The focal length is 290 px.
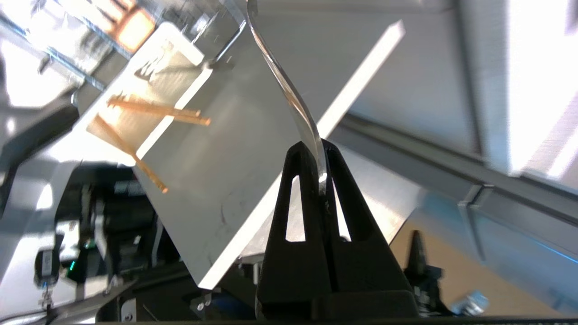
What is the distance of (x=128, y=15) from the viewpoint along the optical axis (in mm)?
317

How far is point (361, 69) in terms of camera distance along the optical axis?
0.24 m

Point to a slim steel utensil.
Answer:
(289,90)

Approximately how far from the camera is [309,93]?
0.26 meters
